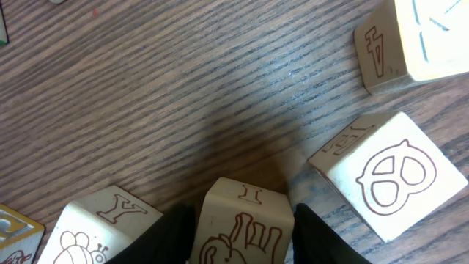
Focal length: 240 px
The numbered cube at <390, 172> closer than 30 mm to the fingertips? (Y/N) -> N
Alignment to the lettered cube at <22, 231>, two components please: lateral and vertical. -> 99 mm left, 19 mm down
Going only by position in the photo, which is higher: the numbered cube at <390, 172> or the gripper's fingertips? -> the numbered cube at <390, 172>
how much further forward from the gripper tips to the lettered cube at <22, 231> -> 8 mm
